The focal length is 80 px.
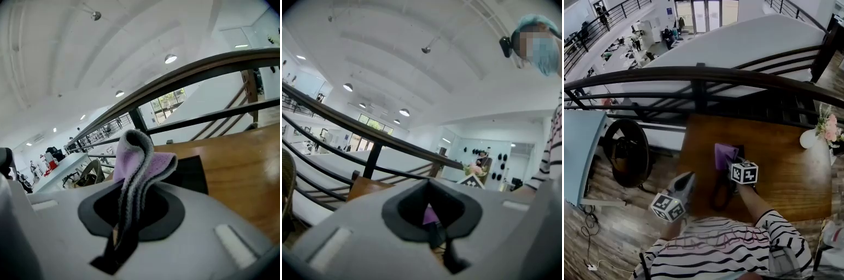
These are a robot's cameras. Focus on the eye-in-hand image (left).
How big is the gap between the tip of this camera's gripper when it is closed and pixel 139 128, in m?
0.44

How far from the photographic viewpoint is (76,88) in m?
3.25

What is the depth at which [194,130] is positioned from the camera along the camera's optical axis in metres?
1.66

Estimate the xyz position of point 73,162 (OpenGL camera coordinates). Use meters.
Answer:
(-0.763, -0.270, -0.786)

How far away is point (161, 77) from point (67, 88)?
502.5cm

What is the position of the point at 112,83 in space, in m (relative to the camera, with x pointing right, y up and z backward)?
(-1.756, 3.706, -4.606)

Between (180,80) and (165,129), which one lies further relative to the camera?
(165,129)

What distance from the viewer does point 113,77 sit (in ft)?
13.63

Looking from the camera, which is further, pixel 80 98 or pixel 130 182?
pixel 80 98

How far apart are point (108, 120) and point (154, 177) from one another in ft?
2.02

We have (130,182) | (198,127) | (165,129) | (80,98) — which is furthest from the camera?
(80,98)

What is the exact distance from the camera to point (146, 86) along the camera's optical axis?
377mm

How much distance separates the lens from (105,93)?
4899mm

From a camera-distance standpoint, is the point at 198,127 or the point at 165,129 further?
the point at 198,127

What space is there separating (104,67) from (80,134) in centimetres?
428.4

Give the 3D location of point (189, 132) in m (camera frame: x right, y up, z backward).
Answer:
(1.107, 0.174, -1.719)

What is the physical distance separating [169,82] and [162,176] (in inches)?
15.71

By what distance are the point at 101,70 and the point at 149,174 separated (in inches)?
203.15

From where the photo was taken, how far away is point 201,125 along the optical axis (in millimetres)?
1557

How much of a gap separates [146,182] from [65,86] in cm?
510.7

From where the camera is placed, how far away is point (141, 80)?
16.351 feet

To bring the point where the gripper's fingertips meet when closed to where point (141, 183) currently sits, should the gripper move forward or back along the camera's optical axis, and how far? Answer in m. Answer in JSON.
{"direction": "back", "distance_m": 0.026}

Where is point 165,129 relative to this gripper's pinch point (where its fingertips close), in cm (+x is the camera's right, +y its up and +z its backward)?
(16.3, 11.2, -37.8)

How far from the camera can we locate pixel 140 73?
4.46 m

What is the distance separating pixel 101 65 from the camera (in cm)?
292.9

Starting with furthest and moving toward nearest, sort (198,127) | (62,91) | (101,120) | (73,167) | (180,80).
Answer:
1. (62,91)
2. (198,127)
3. (73,167)
4. (101,120)
5. (180,80)

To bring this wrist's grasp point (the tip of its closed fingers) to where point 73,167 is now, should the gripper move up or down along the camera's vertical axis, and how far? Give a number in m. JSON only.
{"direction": "down", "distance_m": 0.279}
